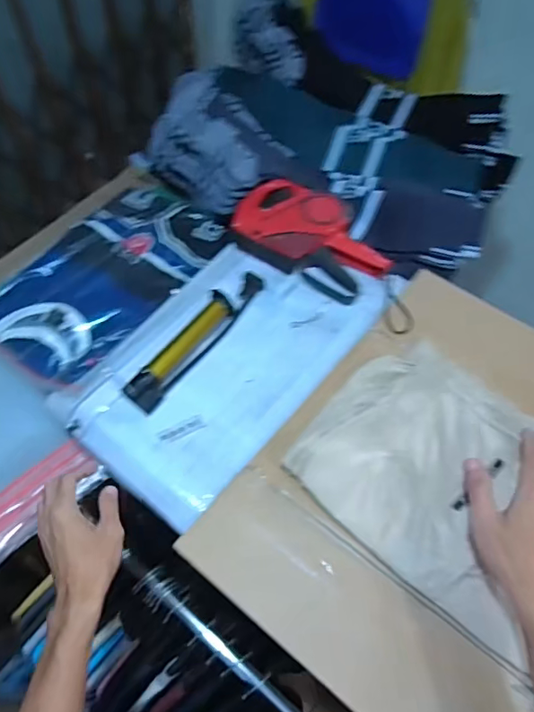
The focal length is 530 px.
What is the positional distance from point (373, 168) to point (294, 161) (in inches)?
5.45

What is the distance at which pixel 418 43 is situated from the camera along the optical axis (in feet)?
4.205

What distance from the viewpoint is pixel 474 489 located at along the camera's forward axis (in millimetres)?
505

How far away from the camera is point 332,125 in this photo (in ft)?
3.112

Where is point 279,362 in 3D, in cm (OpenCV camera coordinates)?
(1.5, 1.2, 71.2)

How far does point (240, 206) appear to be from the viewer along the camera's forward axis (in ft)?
2.615

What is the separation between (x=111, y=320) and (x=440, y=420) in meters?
0.479

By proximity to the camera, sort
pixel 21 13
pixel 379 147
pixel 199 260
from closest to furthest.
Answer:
pixel 199 260 → pixel 379 147 → pixel 21 13

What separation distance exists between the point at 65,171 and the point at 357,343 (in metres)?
1.521

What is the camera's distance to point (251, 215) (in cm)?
78.1

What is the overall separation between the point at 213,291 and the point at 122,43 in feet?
4.858

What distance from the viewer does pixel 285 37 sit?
3.184 feet

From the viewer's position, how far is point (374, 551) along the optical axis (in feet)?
1.813

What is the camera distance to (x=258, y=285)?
0.763 m

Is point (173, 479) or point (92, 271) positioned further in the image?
point (92, 271)

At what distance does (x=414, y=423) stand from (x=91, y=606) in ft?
1.332

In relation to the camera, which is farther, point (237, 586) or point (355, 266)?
point (355, 266)

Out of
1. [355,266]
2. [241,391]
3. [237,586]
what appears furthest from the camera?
[355,266]

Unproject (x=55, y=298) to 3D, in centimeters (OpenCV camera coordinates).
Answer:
(-33.2, -8.7, 82.0)

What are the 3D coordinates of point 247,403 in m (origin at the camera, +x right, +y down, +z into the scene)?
(-0.027, 0.065, 0.680)

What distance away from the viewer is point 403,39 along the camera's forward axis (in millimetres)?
1281

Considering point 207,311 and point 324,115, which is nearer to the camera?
point 207,311

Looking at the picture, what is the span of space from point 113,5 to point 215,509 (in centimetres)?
175.4
